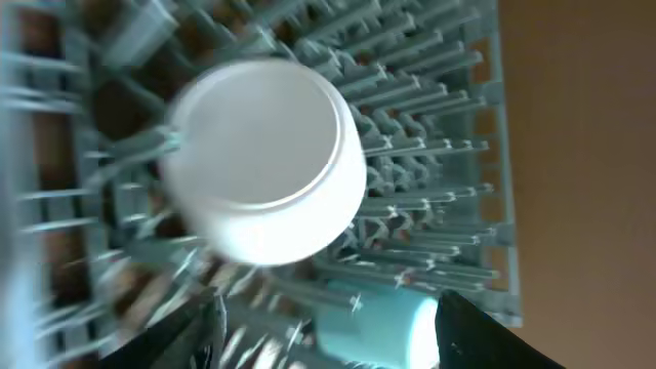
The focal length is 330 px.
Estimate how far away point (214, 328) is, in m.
0.089
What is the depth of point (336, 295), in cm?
21.8
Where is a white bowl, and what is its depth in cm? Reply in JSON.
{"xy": [261, 163], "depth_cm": 15.6}
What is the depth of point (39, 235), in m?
0.164
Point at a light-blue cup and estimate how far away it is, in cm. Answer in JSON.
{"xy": [374, 323], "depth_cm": 24.6}
